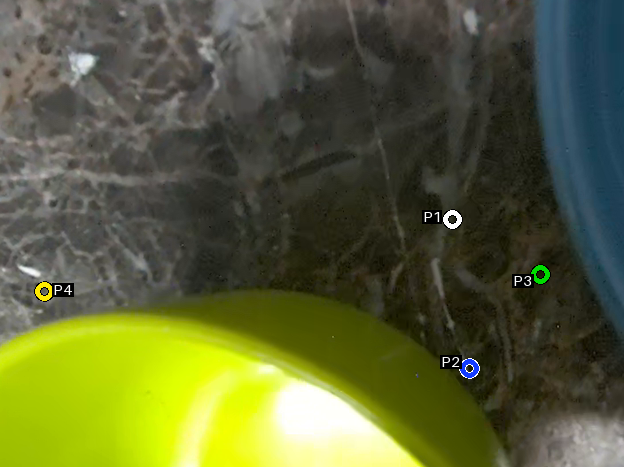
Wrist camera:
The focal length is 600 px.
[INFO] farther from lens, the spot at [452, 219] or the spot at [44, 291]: The spot at [44, 291]
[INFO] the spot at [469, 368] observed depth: 12.3 centimetres
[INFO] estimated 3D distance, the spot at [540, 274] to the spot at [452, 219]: 2.0 centimetres
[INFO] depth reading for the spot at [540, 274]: 11.2 centimetres
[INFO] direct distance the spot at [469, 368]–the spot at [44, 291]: 10.6 centimetres
